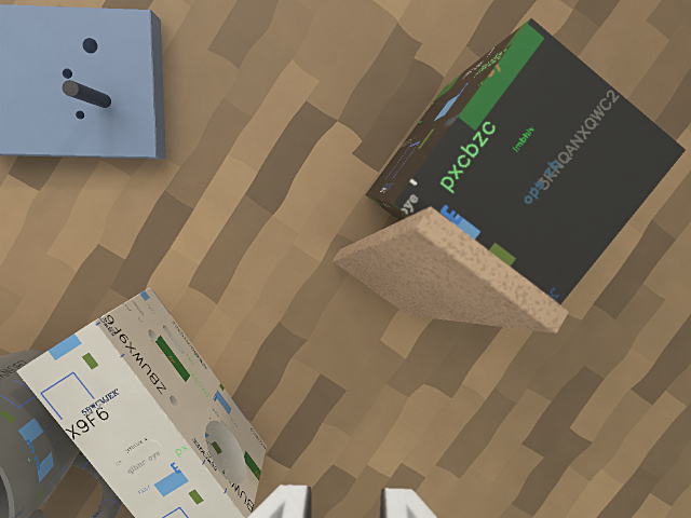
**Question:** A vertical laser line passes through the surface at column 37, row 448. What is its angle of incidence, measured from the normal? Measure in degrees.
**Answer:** 89 degrees

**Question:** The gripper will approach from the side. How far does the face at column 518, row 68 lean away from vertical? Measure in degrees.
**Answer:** 90 degrees

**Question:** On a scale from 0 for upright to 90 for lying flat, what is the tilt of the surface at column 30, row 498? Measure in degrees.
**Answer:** 1 degree

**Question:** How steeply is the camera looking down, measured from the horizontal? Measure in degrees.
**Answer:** 81 degrees

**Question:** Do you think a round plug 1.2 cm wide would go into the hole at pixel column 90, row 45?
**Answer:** No

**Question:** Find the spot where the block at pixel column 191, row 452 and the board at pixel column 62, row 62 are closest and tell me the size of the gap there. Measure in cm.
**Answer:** 7.0 cm

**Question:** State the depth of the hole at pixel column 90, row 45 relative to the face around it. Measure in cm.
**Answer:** 0.9 cm

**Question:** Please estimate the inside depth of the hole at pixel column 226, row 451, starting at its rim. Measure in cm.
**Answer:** 1.3 cm

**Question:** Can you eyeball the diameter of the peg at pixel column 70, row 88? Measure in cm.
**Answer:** 0.7 cm

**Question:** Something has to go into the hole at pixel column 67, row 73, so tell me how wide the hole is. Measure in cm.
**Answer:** 0.5 cm

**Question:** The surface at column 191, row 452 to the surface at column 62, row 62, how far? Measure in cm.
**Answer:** 19.6 cm

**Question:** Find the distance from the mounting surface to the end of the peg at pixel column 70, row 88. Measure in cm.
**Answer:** 3.2 cm

